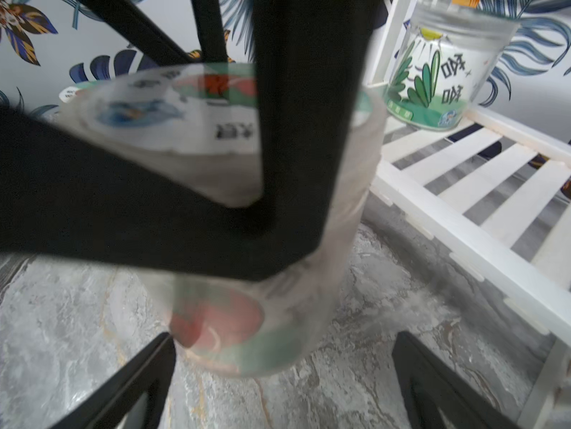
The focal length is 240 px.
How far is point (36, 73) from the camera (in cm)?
42.4
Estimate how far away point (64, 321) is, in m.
0.215
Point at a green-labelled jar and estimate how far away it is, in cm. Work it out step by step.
Position in the image: (441, 74)
Opposite edges: (401, 51), (486, 79)
Size in the image = sqrt((486 - 401)**2 + (79 - 51)**2) = 89 px
Physical size ~ 7.8 cm
Distance from the camera = focal length * physical size / size in the image = 240 * 7.8 / 89 = 21.0 cm
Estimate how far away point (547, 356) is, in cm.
24.1
